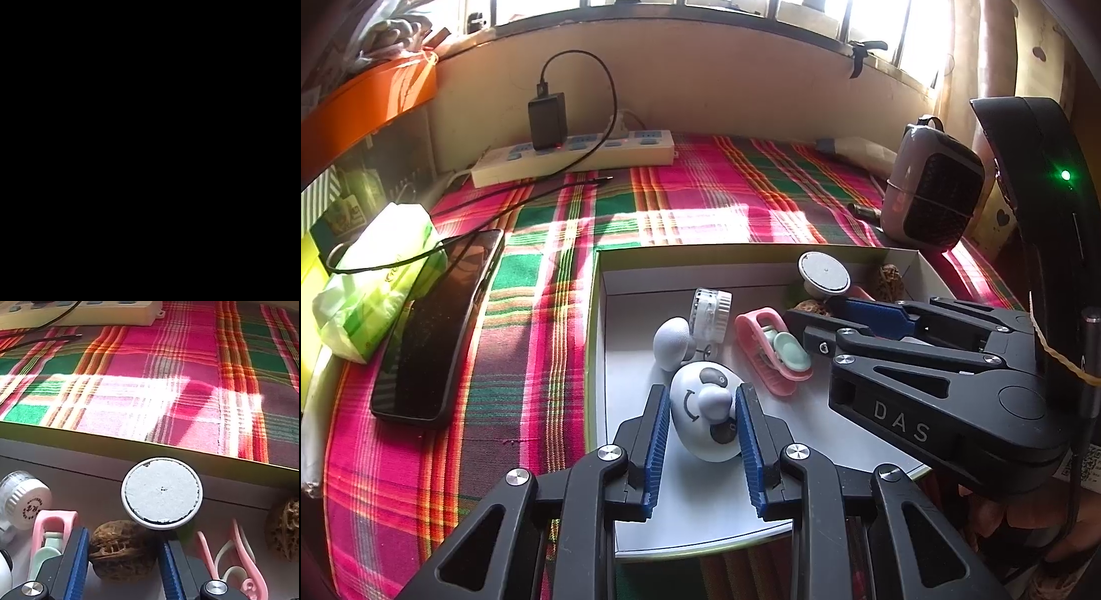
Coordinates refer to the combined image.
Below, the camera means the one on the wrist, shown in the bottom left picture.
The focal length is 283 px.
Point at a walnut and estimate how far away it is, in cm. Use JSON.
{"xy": [121, 556], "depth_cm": 10.8}
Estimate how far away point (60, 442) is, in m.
0.148
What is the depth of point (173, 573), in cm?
8.7
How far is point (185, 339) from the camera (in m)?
0.262
